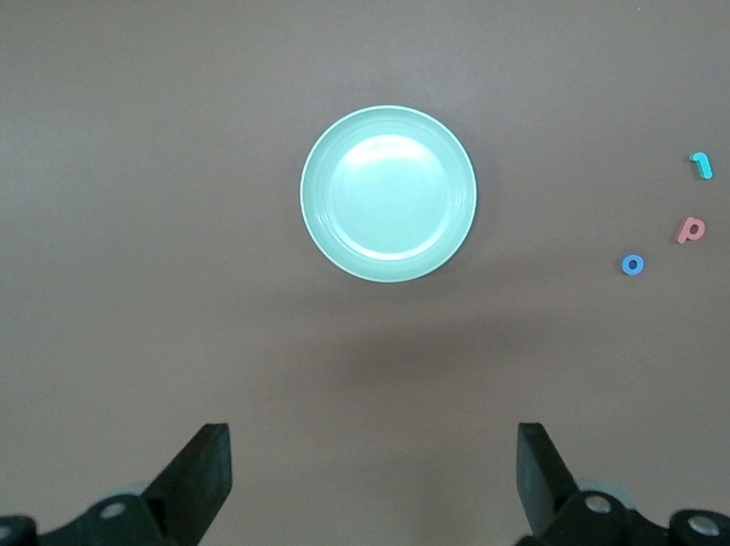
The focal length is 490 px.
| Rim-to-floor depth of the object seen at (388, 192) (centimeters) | 1.7 |
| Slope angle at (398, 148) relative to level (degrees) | 3 |
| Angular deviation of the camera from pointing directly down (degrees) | 13 |
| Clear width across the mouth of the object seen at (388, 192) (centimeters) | 18.4 |
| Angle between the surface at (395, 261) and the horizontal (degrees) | 25 |
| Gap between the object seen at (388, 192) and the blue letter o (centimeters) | 18.6 |
